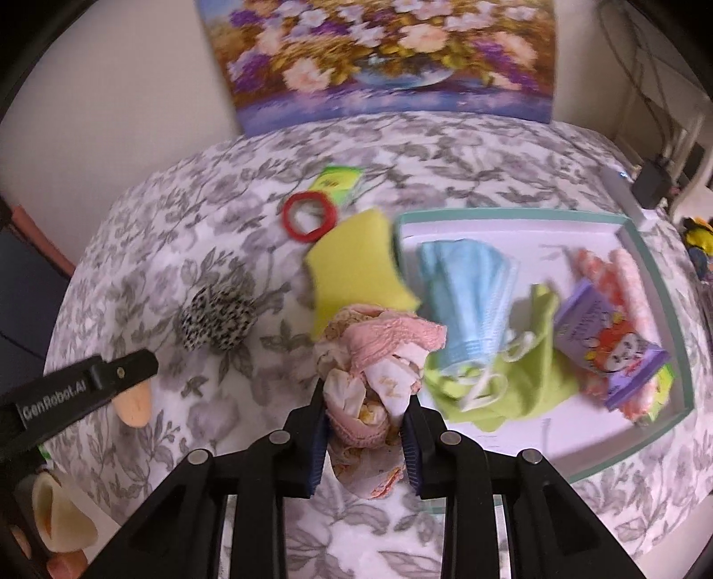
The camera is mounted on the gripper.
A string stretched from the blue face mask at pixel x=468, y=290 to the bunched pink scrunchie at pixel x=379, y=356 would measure 9.7 cm.
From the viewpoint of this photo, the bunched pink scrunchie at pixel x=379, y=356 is 10.0 cm away.
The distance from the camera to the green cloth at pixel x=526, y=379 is 16.5 cm.
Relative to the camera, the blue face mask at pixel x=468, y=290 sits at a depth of 16.7 cm.
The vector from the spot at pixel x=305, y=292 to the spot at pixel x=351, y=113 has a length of 36.8 cm.
